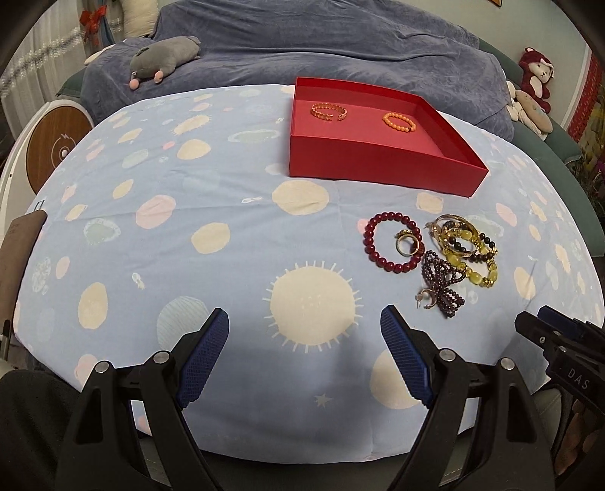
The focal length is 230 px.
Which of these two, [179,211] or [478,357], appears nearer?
[478,357]

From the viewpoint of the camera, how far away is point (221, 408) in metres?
0.12

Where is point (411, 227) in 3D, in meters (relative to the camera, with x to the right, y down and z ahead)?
(0.104, -0.017, 0.206)

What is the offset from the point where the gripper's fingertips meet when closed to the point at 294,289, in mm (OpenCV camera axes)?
(-6, -3, 37)

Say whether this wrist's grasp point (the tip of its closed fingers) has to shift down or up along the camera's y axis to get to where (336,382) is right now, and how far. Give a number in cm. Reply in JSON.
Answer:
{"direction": "down", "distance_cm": 5.4}

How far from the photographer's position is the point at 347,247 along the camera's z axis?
0.19 meters

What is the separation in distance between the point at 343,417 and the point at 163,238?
203 mm

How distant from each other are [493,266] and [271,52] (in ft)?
4.25

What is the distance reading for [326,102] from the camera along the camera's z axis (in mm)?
368

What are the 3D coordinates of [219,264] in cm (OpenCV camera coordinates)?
(-6.6, 1.5, 17.5)

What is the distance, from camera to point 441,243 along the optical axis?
0.20 meters

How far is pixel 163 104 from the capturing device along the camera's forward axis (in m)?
0.38

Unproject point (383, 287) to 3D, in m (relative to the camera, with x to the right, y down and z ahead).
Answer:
(0.063, 0.033, 0.172)

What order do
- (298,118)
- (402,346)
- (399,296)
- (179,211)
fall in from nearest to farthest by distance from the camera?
(402,346)
(399,296)
(179,211)
(298,118)

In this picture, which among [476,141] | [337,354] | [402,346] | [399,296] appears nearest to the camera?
[402,346]

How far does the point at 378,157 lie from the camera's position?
8.31 inches

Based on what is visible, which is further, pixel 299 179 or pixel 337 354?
pixel 299 179

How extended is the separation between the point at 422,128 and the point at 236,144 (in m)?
0.32

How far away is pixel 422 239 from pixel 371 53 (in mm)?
1239

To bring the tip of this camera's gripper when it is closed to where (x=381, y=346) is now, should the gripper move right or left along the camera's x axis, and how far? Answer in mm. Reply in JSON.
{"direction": "right", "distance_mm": 55}

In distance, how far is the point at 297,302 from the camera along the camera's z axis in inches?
6.39

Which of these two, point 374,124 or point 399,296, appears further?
point 374,124

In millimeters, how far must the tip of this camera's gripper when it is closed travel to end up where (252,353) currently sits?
50

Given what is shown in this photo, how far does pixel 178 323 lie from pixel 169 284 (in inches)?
1.33

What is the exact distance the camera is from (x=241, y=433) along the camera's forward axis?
0.351 feet

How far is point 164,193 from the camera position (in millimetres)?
216

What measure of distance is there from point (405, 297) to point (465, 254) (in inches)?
3.27
